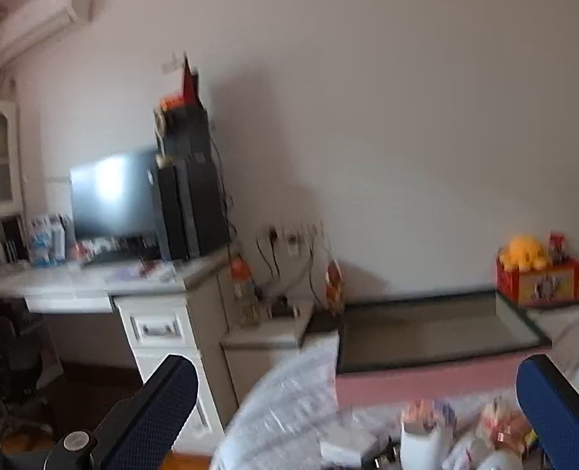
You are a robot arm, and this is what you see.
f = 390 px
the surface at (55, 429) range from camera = 144 cm
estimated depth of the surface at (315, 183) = 155 cm
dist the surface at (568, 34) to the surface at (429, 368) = 171 cm
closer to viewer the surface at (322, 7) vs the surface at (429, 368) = the surface at (429, 368)
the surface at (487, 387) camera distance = 39 cm
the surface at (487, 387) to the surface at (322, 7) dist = 157 cm
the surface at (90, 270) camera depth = 152 cm
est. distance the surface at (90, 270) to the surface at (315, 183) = 104 cm
